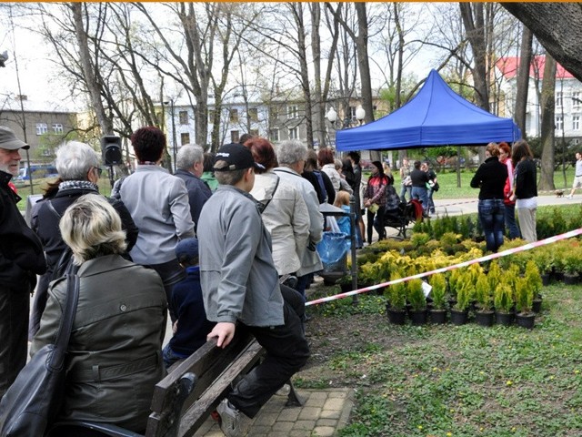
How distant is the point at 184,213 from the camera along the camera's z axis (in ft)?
14.6

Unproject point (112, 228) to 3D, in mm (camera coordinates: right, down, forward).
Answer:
(-753, 44, 2652)

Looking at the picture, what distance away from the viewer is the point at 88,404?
249cm

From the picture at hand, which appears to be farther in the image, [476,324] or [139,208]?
[476,324]

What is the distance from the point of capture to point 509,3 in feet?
18.4

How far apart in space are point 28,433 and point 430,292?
458 centimetres

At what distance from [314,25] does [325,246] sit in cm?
1872

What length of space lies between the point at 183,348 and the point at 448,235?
641cm

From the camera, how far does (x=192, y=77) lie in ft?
89.4

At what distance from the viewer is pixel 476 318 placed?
5.95 meters

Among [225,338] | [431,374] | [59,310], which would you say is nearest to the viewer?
[59,310]

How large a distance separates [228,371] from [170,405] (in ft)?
3.34

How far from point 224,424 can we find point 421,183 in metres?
13.8

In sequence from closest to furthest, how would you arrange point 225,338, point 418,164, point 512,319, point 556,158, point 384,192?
point 225,338 < point 512,319 < point 384,192 < point 418,164 < point 556,158

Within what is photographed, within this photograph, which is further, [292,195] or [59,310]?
[292,195]

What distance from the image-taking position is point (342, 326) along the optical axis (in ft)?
20.2

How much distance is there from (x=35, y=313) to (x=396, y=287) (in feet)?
10.8

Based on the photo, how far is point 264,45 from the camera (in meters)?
24.3

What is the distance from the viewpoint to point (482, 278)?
5.91 meters

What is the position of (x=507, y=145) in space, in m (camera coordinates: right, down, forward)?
(3.59, -1.21, 10.41)

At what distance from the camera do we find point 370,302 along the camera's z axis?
692cm

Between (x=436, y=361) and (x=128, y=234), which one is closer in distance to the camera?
(x=128, y=234)

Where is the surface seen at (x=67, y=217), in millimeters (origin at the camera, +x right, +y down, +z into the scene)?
(-940, -6, 2650)
